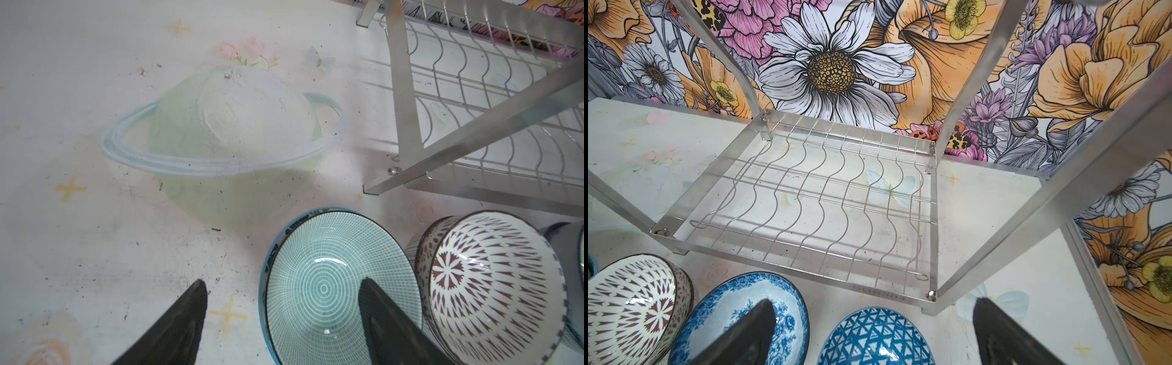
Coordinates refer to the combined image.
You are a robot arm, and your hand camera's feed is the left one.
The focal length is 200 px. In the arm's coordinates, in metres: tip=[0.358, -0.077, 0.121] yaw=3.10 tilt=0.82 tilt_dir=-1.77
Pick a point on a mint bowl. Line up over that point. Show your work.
Mint bowl: pixel (322, 278)
Going straight down, the gripper lands at: (271, 282)
Gap right in the picture ≈ 0.056 m
Gap up in the picture ≈ -0.005 m
Picture right, in the arm's axes = (cos(yaw), sin(yaw)) = (cos(3.10), sin(3.10)) = (-0.999, 0.042)
Picture up, in the arm's axes = (-sin(yaw), cos(yaw)) = (-0.042, -0.999)
Move = gap right * picture right + gap up * picture up = 0.056 * (-0.999, 0.042) + (-0.005) * (-0.042, -0.999) = (-0.056, 0.007) m
New position = tip + move = (0.358, -0.077) + (-0.056, 0.007) = (0.302, -0.070) m
Distance to move = sqrt((-0.056)^2 + 0.007^2) = 0.056 m
Lined up already (within 0.02 m)? 0.056 >= 0.02, so no
